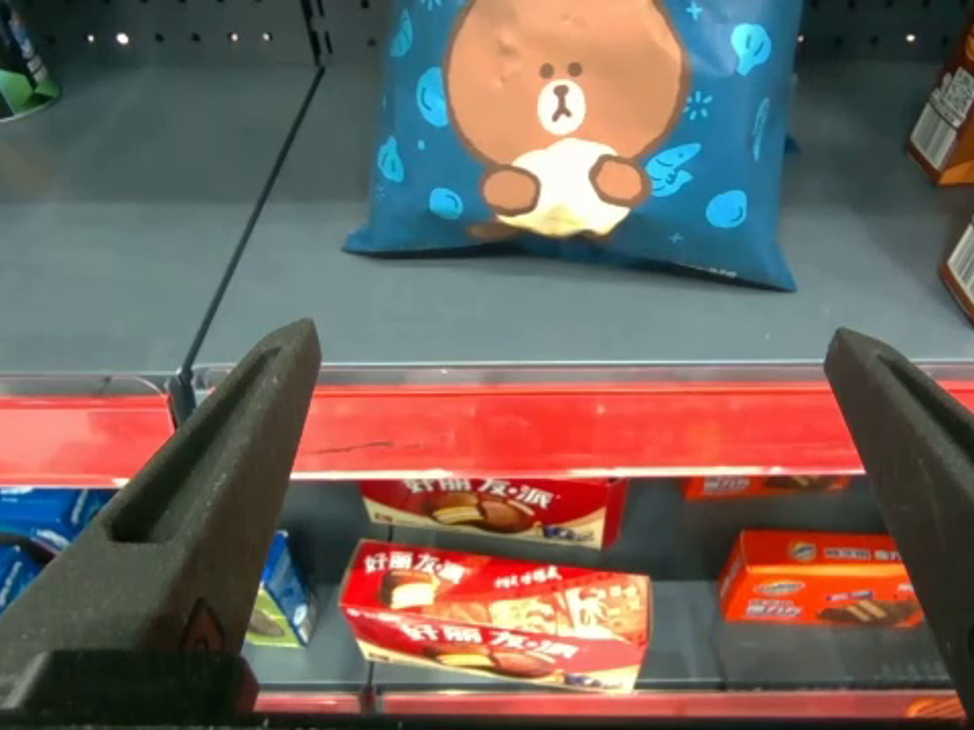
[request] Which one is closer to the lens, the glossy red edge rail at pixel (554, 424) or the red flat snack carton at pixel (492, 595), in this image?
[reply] glossy red edge rail
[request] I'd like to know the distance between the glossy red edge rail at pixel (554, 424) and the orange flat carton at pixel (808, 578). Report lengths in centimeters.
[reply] 43.4
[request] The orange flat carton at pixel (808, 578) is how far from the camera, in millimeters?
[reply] 605
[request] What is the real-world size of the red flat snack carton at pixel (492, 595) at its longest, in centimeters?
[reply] 25.1
